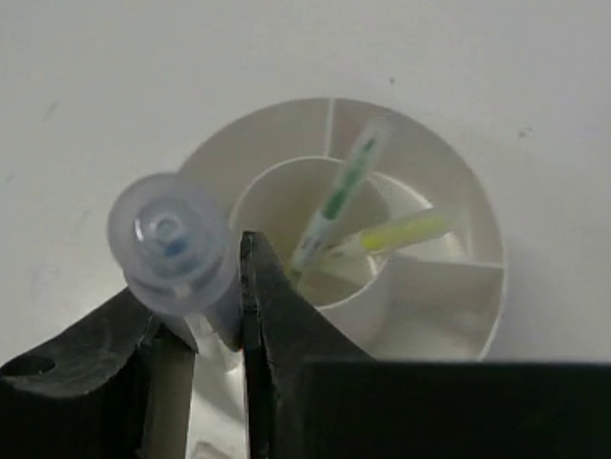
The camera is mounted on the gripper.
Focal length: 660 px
**Question:** Camera distance of pixel (x=436, y=126), in cm? Tell me briefly.
**Answer:** Along the camera's viewing axis, pixel (x=436, y=126) is 38.9 centimetres out.

**Question:** Depth estimate for pixel (x=124, y=24), please. Report lengths in cm. Tell me briefly.
**Answer:** The z-distance from the camera to pixel (x=124, y=24) is 44.2 centimetres.

**Question:** Could you estimate how far pixel (x=157, y=97) is from the camera, in cm? Tell me briefly.
**Answer:** The distance between the lens and pixel (x=157, y=97) is 41.7 centimetres.

**Question:** is the camera less than 20 centimetres away from pixel (x=318, y=219)
**Answer:** no

**Question:** What's the range from the camera to pixel (x=40, y=171), in cm? Tell me briefly.
**Answer:** The distance between the lens and pixel (x=40, y=171) is 40.7 centimetres.

**Question:** what depth is pixel (x=461, y=181) at
Report lengths in cm. Use a full sentence.
**Answer:** From where the picture was taken, pixel (x=461, y=181) is about 28.1 centimetres away.

**Question:** Give me the range from the camera to pixel (x=176, y=337). Report lengths in cm. Tell me briefly.
**Answer:** The depth at pixel (x=176, y=337) is 10.7 centimetres.

**Question:** how far is it pixel (x=318, y=219) to pixel (x=157, y=97)
Report lengths in cm. Tell me briefly.
**Answer:** Pixel (x=318, y=219) and pixel (x=157, y=97) are 20.7 centimetres apart.

